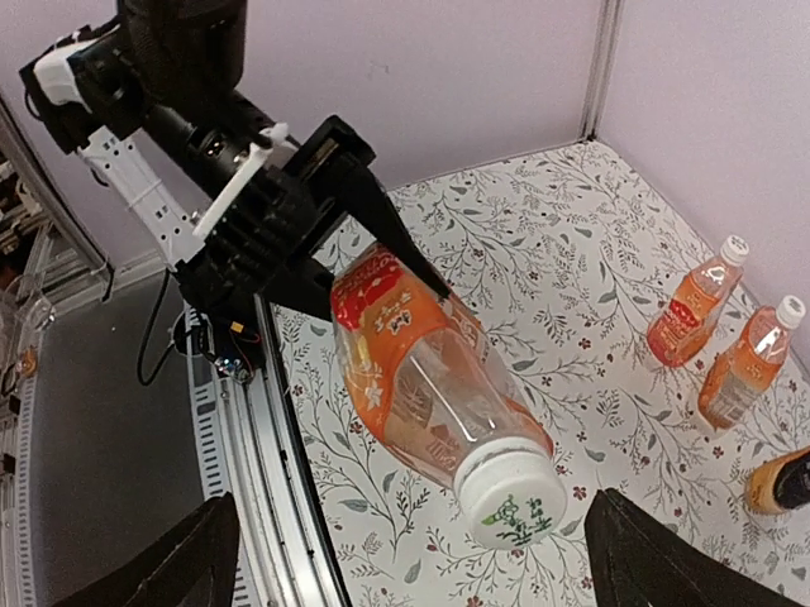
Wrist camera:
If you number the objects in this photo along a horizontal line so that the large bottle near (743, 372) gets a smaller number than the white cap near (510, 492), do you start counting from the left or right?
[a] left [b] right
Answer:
[b] right
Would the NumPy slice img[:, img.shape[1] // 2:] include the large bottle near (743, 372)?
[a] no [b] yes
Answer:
[b] yes
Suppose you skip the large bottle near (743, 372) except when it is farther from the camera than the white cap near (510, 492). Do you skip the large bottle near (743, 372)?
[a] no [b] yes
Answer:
[a] no
